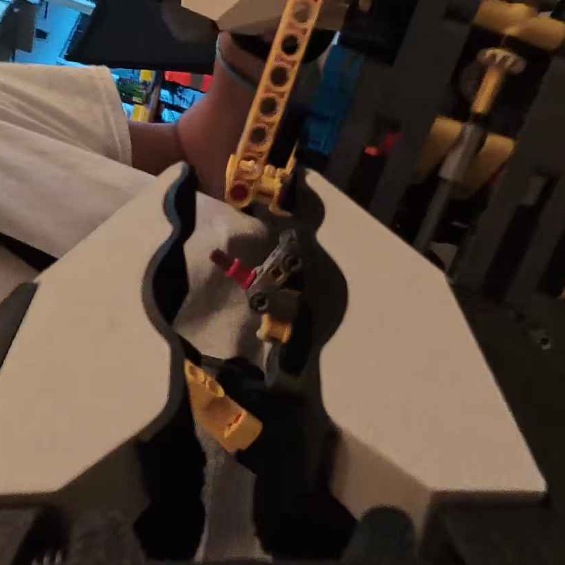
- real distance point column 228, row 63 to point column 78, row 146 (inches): 5.5
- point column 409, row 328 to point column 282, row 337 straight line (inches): 3.5
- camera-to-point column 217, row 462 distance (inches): 12.8
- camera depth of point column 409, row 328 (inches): 3.4
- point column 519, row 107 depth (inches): 6.0
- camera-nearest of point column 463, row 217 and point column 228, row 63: point column 463, row 217
